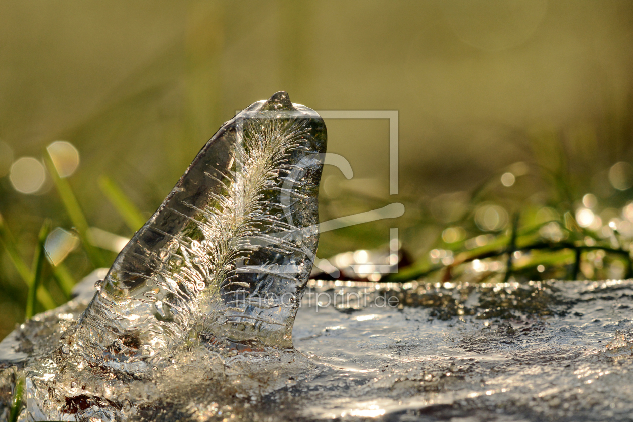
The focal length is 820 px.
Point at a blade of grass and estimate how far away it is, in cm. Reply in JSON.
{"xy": [74, 212], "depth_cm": 26.7}
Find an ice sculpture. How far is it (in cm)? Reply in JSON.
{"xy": [217, 246], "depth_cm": 16.7}
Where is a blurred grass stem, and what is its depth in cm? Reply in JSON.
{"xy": [38, 268], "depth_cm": 22.1}
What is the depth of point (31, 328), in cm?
18.6
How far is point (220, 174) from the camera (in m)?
0.163
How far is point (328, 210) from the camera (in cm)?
36.3
